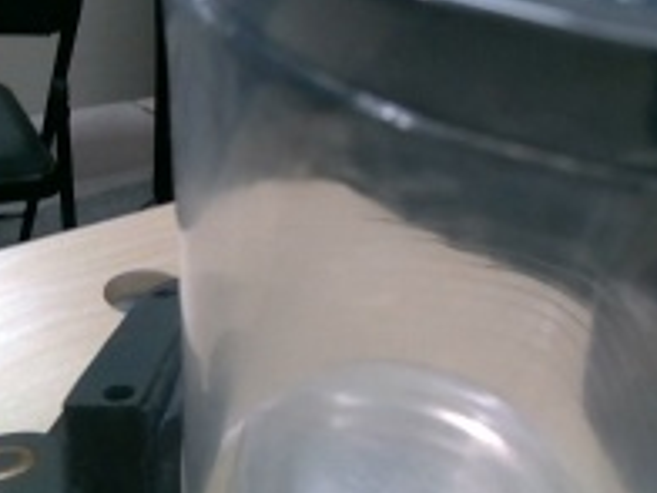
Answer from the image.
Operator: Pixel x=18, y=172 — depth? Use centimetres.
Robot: 105.1
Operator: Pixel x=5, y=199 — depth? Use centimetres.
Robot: 105.3
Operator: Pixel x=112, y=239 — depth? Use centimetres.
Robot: 48.1
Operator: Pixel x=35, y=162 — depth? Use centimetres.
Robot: 106.9
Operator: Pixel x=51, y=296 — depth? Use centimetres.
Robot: 41.7
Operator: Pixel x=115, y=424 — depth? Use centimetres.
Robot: 7.1
